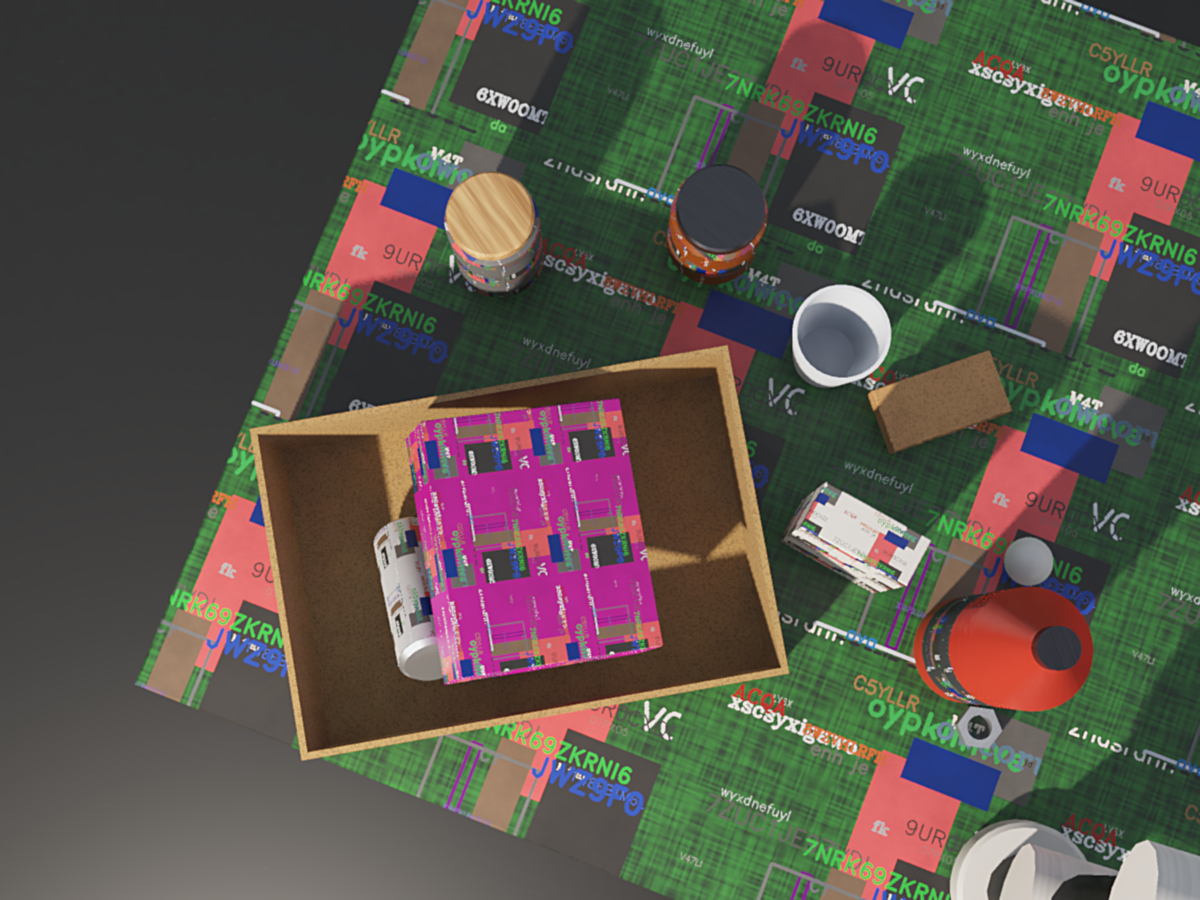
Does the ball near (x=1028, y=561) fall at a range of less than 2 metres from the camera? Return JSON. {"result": true}
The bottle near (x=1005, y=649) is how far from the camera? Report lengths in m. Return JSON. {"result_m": 1.26}
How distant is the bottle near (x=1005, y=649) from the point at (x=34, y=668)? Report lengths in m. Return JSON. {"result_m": 1.38}
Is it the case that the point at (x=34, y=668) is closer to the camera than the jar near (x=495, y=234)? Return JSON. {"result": false}
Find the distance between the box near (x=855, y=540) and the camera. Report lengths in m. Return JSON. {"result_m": 1.37}
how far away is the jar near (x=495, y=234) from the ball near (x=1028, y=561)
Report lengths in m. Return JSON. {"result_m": 0.51}
